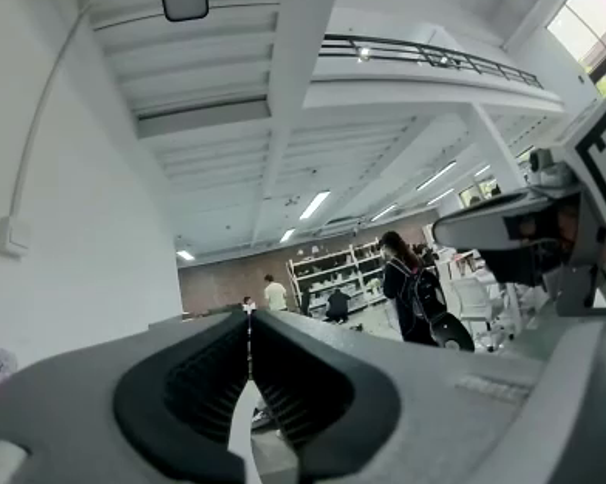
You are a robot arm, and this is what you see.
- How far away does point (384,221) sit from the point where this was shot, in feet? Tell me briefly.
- Point (384,221) sits about 20.6 feet away.
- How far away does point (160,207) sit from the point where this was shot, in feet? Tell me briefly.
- Point (160,207) sits about 6.4 feet away.
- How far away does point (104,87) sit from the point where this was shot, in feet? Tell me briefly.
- Point (104,87) sits about 2.8 feet away.
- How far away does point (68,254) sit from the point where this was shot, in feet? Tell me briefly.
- Point (68,254) sits about 1.9 feet away.
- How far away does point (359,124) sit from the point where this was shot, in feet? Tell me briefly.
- Point (359,124) sits about 8.7 feet away.
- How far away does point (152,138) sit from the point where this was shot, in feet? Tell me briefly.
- Point (152,138) sits about 4.8 feet away.
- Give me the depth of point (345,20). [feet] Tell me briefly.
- About 10.7 feet.
